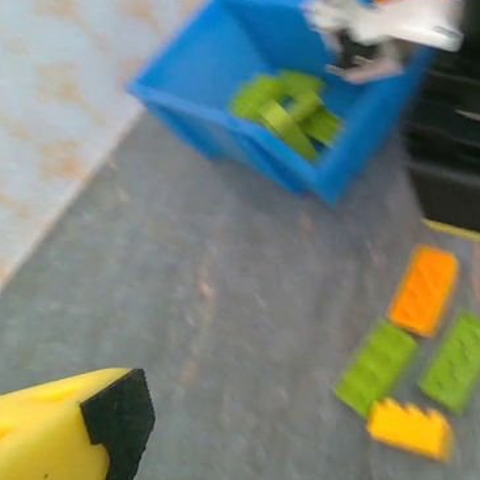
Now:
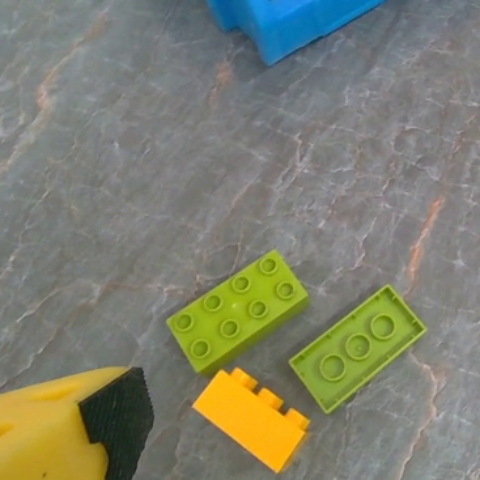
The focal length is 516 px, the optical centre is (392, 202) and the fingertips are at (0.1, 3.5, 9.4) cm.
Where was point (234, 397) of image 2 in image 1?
[391, 417]
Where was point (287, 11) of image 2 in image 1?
[327, 164]
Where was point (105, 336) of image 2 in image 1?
[301, 421]
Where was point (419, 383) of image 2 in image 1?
out of view
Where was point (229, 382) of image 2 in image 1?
[384, 409]
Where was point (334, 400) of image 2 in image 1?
[459, 400]
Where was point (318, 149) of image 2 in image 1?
[384, 244]
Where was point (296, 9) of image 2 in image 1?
[332, 161]
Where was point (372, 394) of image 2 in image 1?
out of view
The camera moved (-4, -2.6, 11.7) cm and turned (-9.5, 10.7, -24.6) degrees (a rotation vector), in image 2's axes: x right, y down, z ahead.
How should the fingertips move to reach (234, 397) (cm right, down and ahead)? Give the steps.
Same point in image 1: (391, 417)
Lens distortion: small
Without the rotation = (391, 417) rotated by (9.5, -10.7, 24.6) degrees = (228, 290)
Shift in y = 290 - 397 = -107 px
Pixels from centre = 290 - 202 = 88 px
Depth = (focal length × move down - pixels from centre × move ahead) / shift = (516 × (-2.6) - 88 × 11.7) / (-107) = (-1341.6 - 1029.6) / (-107) = -2371.2 / (-107) = 22.2 cm
Right of the camera = (x - centre x) × depth / focal length = (234 - 392) × 22.2 / 516 = -6.8 cm
Down from the camera = (y - centre y) × depth / focal length = (397 - 202) × 22.2 / 516 = 8.4 cm
From the fingertips = (right, down, depth) - fingertips = (-6.8, 8.4, 22.2) - (0.1, 3.5, 9.4) = (-6.9, 4.9, 12.8) cm
Would the fingertips close on that exact spot? no
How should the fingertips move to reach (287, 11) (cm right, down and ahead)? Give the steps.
Same point in image 1: (327, 164)
Lens distortion: small
Without the rotation = (327, 164) rotated by (9.5, -10.7, 24.6) degrees = (267, 28)
Shift in x = 267 - 287 = -20 px
Pixels from centre = 267 - 392 = -125 px
Depth = (focal length × move right - pixels from centre × move ahead) / shift = (516 × (-4) - (-125) × 11.7) / (-20) = (-2064 - (-1462.5)) / (-20) = -601.5 / (-20) = 30.1 cm
Right of the camera = (x - centre x) × depth / focal length = (287 - 392) × 30.1 / 516 = -6.1 cm
Down from the camera = (y - centre y) × depth / focal length = (11 - 202) × 30.1 / 516 = -11.1 cm
From the fingertips = (right, down, depth) - fingertips = (-6.1, -11.1, 30.1) - (0.1, 3.5, 9.4) = (-6.2, -14.6, 20.7) cm
Would the fingertips close on that exact spot? no
